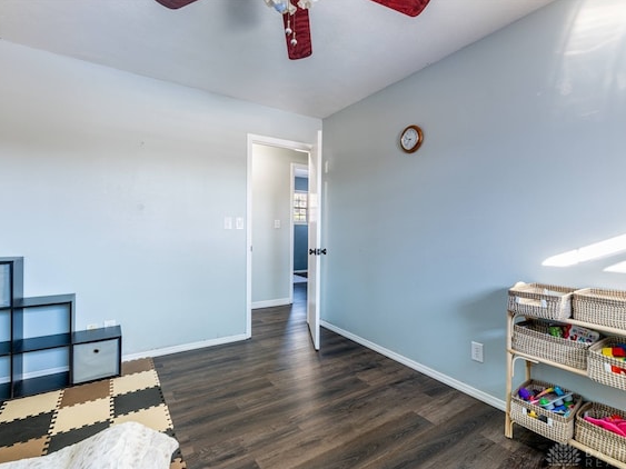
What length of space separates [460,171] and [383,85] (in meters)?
1.19

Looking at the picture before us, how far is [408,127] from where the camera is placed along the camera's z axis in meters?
2.74

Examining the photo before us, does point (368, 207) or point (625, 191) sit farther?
point (368, 207)

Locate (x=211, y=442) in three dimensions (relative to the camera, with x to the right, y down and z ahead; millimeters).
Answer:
(-571, 1178, 1782)

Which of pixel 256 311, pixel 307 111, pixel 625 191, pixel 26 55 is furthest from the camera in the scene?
pixel 256 311

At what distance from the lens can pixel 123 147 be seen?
279cm

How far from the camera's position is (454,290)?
240cm

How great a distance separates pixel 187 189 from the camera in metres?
3.09

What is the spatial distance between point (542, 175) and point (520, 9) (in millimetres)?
1014

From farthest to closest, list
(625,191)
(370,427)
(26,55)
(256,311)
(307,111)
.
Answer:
(256,311) → (307,111) → (26,55) → (370,427) → (625,191)

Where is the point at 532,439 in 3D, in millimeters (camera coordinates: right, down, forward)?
(1269, 1187, 1814)

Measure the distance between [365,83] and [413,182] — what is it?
105 cm

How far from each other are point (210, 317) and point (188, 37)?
2.47 m

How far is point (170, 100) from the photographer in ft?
9.77

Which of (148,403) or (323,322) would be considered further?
(323,322)

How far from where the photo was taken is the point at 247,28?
213cm

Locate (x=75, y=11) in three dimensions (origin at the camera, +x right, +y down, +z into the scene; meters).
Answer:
(-1.50, -1.41, 2.00)

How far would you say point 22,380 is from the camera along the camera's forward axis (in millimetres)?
2425

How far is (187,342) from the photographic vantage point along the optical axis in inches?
123

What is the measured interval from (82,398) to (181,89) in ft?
8.81

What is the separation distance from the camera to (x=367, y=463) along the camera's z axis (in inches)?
64.3

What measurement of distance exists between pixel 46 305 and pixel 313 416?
2047 millimetres

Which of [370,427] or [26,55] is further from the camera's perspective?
[26,55]
